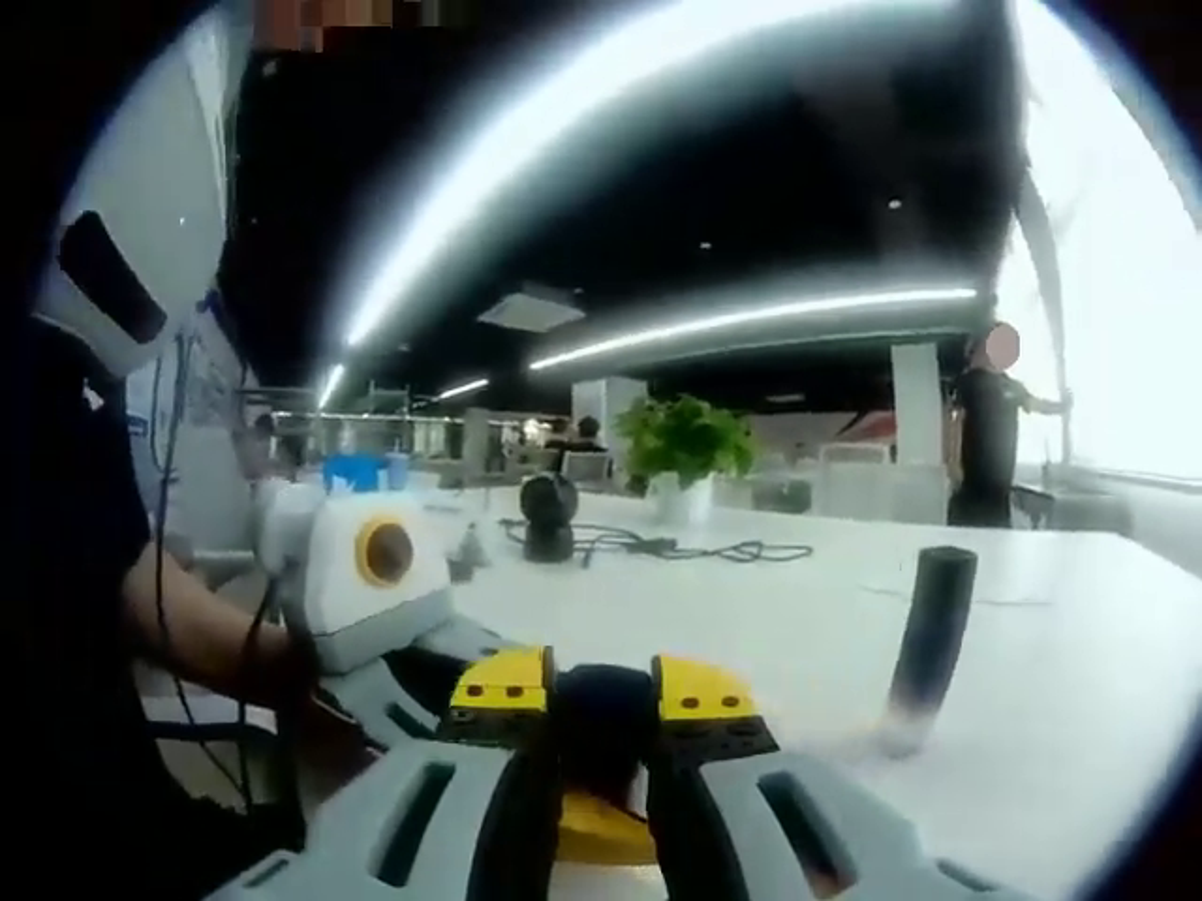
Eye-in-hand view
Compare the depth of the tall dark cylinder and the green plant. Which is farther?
the green plant
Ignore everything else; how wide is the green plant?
0.203 metres
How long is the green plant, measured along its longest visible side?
0.291 metres
